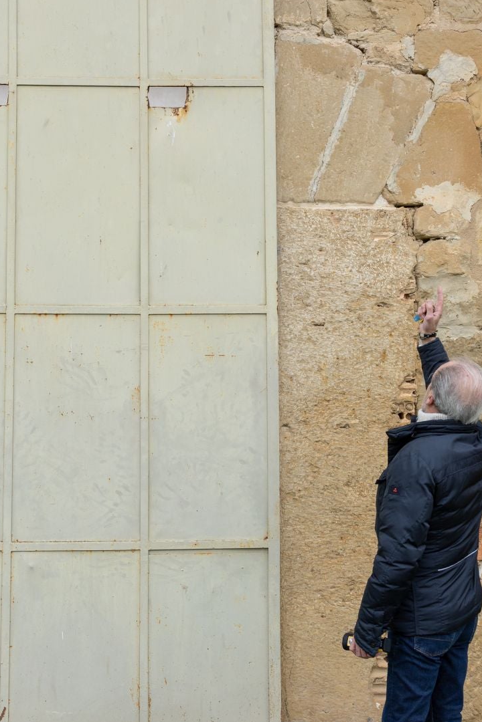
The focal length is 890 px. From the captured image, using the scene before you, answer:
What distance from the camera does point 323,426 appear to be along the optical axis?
3.62 metres

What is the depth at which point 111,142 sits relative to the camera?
142 inches

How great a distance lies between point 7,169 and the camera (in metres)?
3.58

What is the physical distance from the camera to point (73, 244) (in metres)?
3.58

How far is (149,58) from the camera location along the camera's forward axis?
3644mm

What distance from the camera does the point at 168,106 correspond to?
3648mm

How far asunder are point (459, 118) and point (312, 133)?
618 mm

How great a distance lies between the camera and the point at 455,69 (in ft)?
12.3

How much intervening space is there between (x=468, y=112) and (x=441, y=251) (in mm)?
600

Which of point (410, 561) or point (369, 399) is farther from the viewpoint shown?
point (369, 399)

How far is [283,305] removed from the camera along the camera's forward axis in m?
3.63

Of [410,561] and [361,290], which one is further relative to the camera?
[361,290]

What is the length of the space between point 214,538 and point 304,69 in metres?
1.97

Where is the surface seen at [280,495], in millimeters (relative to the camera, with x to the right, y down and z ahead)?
(157, 544, 3575)

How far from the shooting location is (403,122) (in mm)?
3716

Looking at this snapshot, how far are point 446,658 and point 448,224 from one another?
1770 mm

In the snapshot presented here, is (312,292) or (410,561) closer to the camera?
(410,561)

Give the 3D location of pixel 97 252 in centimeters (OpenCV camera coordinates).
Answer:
(-58, -44, 358)

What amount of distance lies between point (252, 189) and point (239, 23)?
0.70m

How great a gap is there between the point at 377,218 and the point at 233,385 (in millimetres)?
912

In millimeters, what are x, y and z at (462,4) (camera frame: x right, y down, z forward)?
(926, -1499, 3767)
